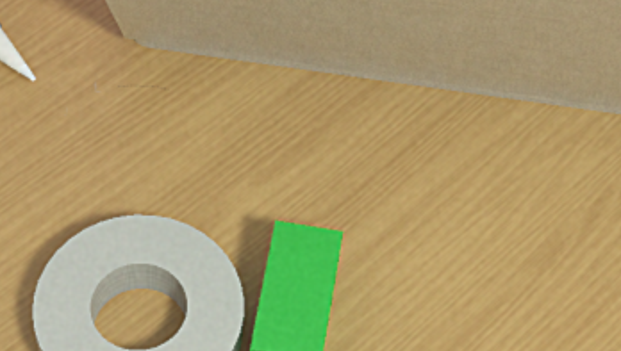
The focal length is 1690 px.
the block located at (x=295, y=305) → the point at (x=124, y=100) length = 0.119 m
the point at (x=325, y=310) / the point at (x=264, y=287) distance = 0.021 m
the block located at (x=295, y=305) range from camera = 0.554 m
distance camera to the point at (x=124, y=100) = 0.626 m
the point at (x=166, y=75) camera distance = 0.633 m
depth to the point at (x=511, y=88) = 0.620 m
